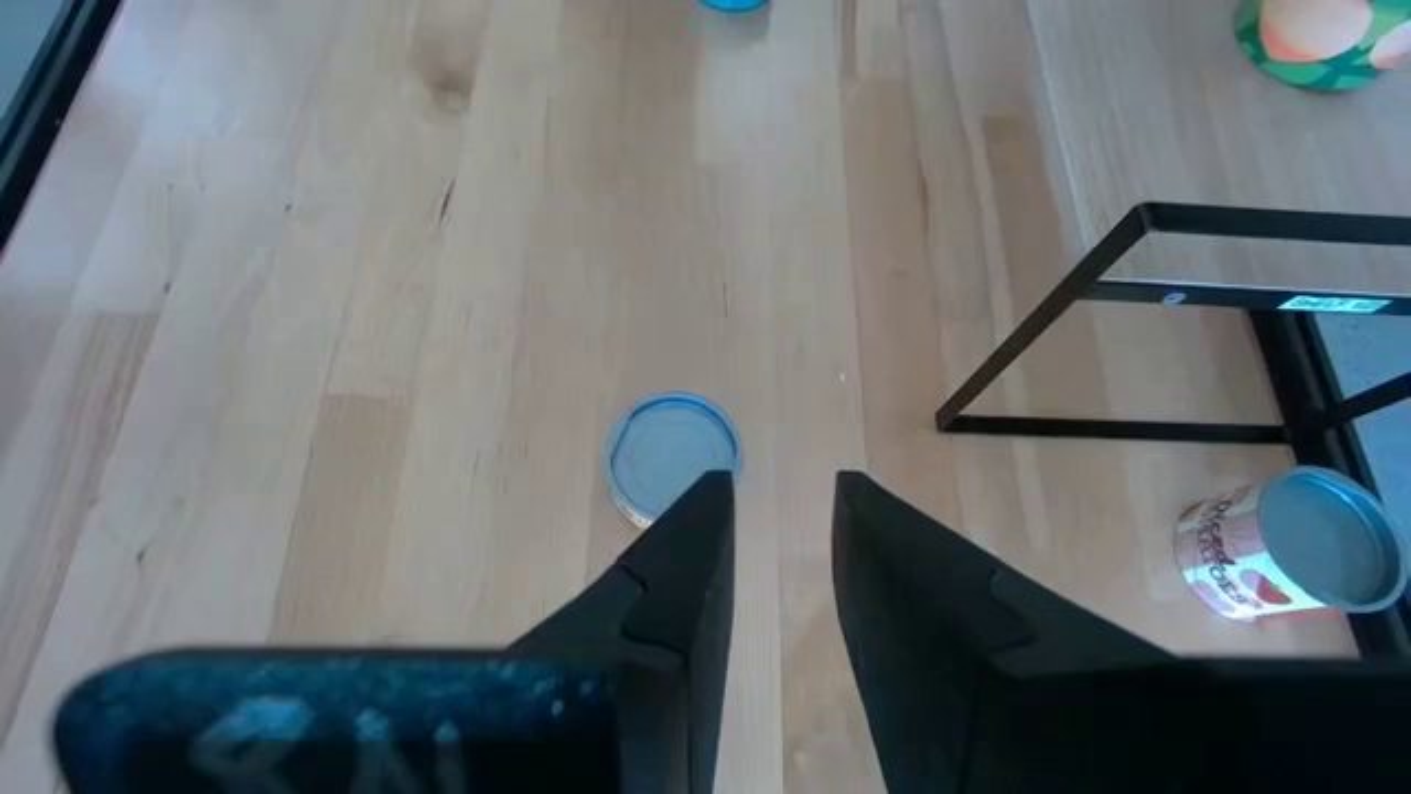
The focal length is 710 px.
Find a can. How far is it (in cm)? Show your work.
Location: (671, 451)
Edge pixels: (609, 484), (725, 416)
Size in pixels = √((725 - 609)² + (484 - 416)²) = 134 px
Real size ≈ 6.4 cm
Depth = focal length × real size / size in pixels = 710 × 6.4 / 134 = 33.9 cm
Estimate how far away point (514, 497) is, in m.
0.351
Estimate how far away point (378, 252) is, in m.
0.400
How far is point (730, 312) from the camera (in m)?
0.400
